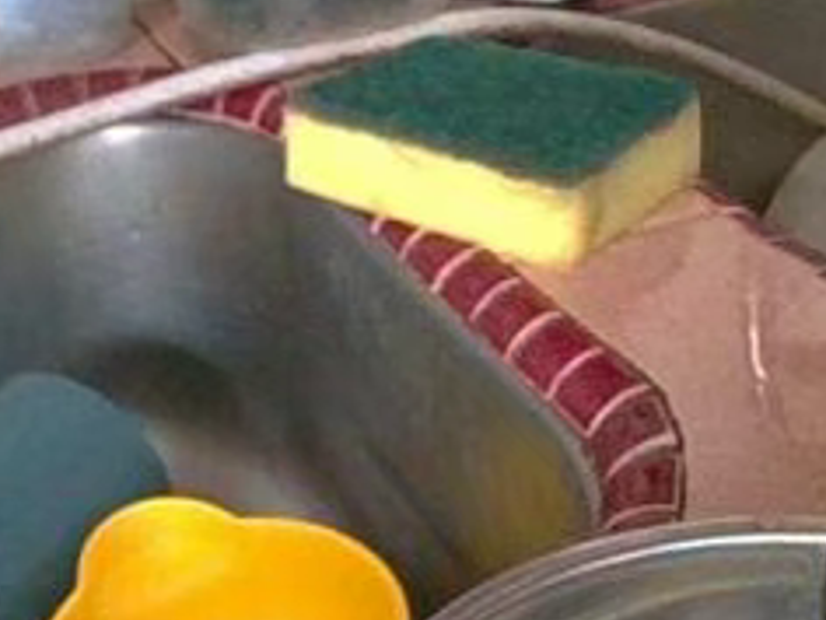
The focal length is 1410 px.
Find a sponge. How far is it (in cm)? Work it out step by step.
Location: (526, 152)
Endpoints: (287, 110), (683, 184)
Apparent size = √((683 - 287)² + (184 - 110)²) = 403 px
Actual size ≈ 11.4 cm
Depth = focal length · actual size / apparent size = 1410 · 11.4 / 403 = 39.9 cm
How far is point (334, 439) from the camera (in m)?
0.482
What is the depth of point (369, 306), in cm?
42.6
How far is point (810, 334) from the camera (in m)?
0.329
